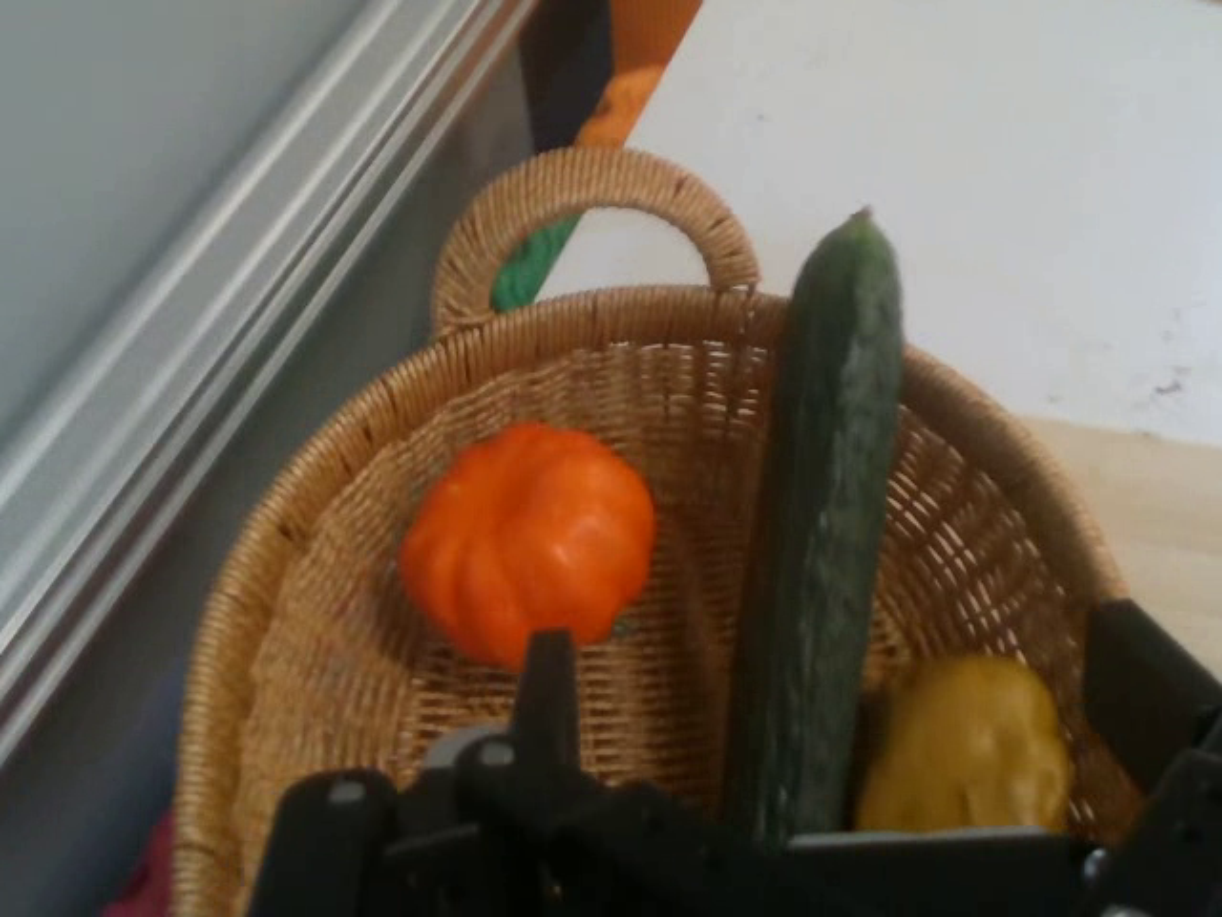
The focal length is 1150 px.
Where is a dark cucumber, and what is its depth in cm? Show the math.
Pixel: (812, 558)
Edges: (756, 521), (879, 537)
Size in the image = √((879 − 756)² + (537 − 521)²) = 124 px
Actual size ≈ 3.5 cm
Depth = focal length × actual size / size in the image = 1150 × 3.5 / 124 = 32.5 cm
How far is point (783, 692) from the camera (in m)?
0.31
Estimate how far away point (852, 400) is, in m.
0.33
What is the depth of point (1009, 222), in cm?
50.2
